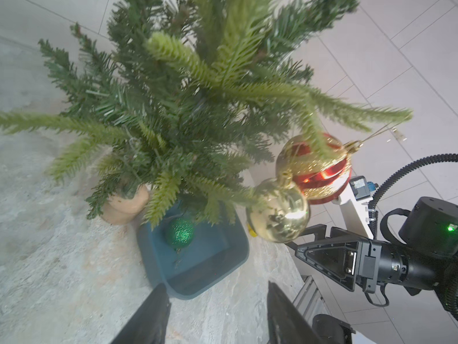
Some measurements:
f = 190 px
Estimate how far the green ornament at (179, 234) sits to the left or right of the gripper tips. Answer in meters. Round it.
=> left by 0.08 meters
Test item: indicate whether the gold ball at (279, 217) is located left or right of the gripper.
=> right
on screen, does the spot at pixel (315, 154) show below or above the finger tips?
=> above
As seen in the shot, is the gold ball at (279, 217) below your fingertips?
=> no
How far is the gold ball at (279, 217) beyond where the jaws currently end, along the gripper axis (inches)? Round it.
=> approx. 3 inches
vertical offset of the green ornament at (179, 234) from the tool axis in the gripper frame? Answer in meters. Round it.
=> down by 0.17 meters
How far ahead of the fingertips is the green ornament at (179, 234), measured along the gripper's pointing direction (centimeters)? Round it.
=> approx. 22 centimeters
